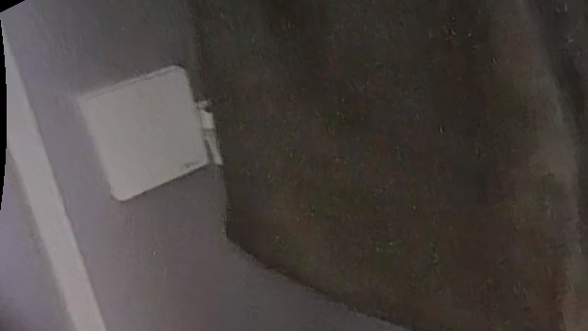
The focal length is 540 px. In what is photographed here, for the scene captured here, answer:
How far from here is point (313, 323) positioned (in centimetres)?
51.0

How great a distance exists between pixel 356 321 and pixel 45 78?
0.337 meters

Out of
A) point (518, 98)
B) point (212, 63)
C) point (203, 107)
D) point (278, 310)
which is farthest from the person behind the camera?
point (278, 310)

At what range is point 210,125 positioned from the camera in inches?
18.39

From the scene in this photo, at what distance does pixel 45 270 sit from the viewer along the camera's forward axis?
1.477ft

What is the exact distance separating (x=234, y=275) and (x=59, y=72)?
0.235m

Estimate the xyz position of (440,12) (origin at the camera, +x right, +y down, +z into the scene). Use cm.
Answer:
(4.6, -4.8, 16.9)

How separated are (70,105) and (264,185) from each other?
17.1 centimetres

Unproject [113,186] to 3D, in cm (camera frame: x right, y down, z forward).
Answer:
(-14.8, 1.7, 44.0)

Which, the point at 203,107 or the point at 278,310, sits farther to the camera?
the point at 278,310

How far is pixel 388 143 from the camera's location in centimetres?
34.4

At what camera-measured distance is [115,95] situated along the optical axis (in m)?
0.415

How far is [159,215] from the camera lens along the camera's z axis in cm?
46.8

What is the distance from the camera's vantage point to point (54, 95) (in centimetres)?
40.1

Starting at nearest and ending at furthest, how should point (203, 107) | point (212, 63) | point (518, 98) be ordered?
point (518, 98) < point (212, 63) < point (203, 107)

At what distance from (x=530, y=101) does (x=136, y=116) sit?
29.6cm

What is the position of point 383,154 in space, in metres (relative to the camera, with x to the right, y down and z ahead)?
(0.060, -0.007, 0.359)

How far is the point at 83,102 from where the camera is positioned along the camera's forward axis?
0.407m

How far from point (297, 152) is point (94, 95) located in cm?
16.2

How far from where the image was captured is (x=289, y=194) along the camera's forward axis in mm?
465

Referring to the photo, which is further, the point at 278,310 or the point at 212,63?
the point at 278,310

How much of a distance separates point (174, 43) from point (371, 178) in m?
0.193

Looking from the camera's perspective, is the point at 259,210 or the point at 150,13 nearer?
the point at 150,13
